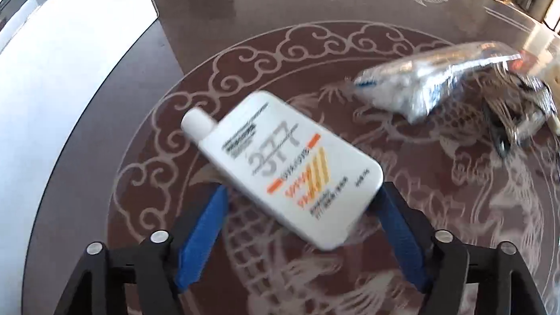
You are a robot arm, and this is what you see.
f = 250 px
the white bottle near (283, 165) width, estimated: 48 millimeters
